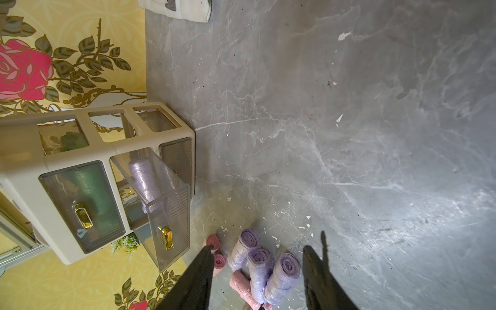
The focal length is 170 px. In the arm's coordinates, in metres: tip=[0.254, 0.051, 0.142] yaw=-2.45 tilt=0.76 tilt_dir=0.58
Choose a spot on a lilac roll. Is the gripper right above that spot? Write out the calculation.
Lilac roll: pixel (281, 282)
Going straight down, the gripper lands at: (342, 168)
Error right in the picture ≈ -0.043 m
Error up in the picture ≈ -0.180 m
Picture right, in the arm's axes = (cos(yaw), sin(yaw)) = (cos(-2.45), sin(-2.45)) = (-0.770, -0.638)
Picture up, in the arm's axes = (-sin(yaw), cos(yaw)) = (0.638, -0.770)
Move = error right × picture right + error up × picture up = -0.043 × (-0.770, -0.638) + (-0.180) × (0.638, -0.770) = (-0.082, 0.166) m
New position = tip + move = (0.254, 0.051) + (-0.082, 0.166) = (0.172, 0.217) m
Distance to move = √((-0.082)² + 0.166²) = 0.185 m
Lined up (within 0.02 m)? 0.185 ≥ 0.02, so no
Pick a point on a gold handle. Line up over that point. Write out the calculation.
Gold handle: pixel (81, 214)
Going straight down, the gripper lands at: (342, 168)
Error right in the picture ≈ -0.313 m
Error up in the picture ≈ -0.107 m
Picture right, in the arm's axes = (cos(yaw), sin(yaw)) = (cos(-2.45), sin(-2.45)) = (-0.770, -0.638)
Picture up, in the arm's axes = (-sin(yaw), cos(yaw)) = (0.638, -0.770)
Move = error right × picture right + error up × picture up = -0.313 × (-0.770, -0.638) + (-0.107) × (0.638, -0.770) = (0.173, 0.282) m
New position = tip + move = (0.254, 0.051) + (0.173, 0.282) = (0.427, 0.333) m
Distance to move = √(0.173² + 0.282²) = 0.331 m
Already lined up (within 0.02 m)? 0.331 ≥ 0.02, so no
